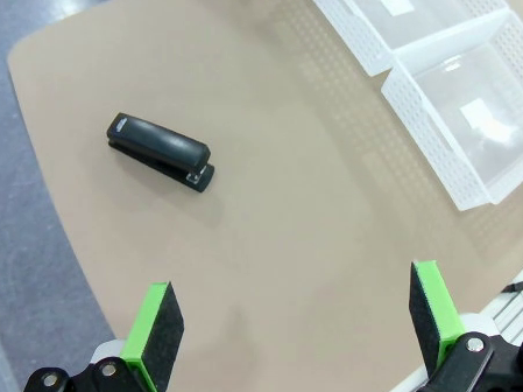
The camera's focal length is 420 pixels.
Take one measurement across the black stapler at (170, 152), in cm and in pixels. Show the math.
Real size ~ 12.1 cm
Edge pixels: (112, 123), (213, 173)
Size in pixels = sqrt((213 - 112)**2 + (173 - 123)**2) = 113 px
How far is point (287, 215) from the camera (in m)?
0.463
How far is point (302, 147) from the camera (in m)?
0.495
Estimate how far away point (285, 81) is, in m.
0.524
